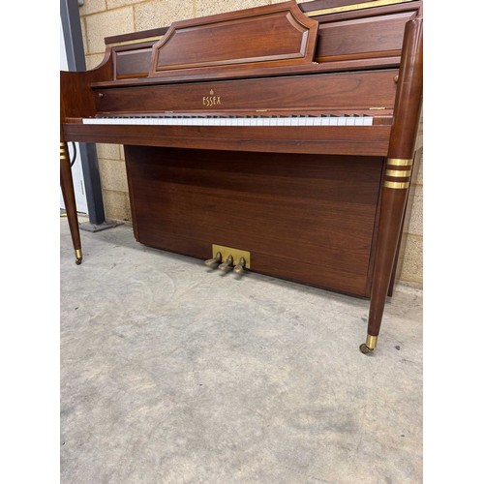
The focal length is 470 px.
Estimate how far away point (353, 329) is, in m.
1.638
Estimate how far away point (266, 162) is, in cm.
185.5
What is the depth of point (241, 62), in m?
1.785
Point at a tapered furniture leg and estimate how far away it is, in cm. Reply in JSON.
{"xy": [398, 172], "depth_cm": 130.5}
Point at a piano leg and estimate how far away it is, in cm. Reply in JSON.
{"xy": [387, 242], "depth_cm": 137.8}
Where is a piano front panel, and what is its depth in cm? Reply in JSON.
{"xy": [255, 93], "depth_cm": 172.5}
